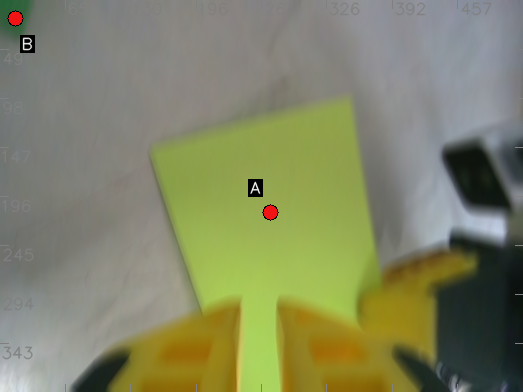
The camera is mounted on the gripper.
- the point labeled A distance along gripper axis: 0.069m
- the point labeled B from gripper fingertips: 0.115m
